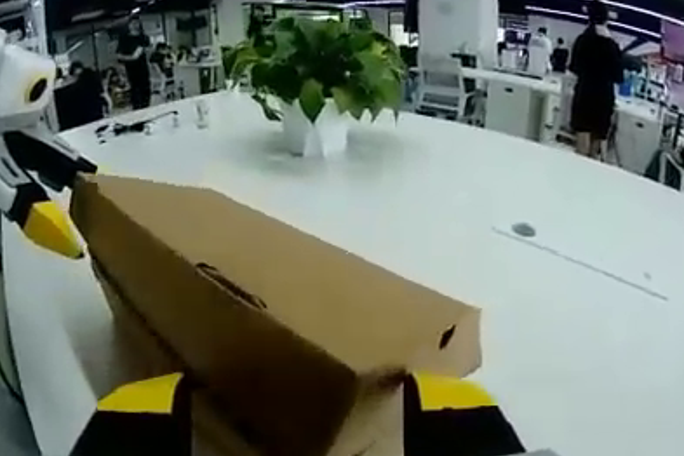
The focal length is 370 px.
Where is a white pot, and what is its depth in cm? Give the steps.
Location: (321, 138)
Opposite edges: (284, 131), (349, 127)
Apparent size = sqrt((349 - 284)^2 + (131 - 127)^2) = 65 px
Real size: about 13.9 cm
Depth = focal length * real size / apparent size = 370 * 13.9 / 65 = 79.1 cm
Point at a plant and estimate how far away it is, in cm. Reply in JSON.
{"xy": [305, 63], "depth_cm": 63.3}
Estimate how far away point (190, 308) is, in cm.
14.2
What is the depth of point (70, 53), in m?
5.240
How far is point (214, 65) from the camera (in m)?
5.377
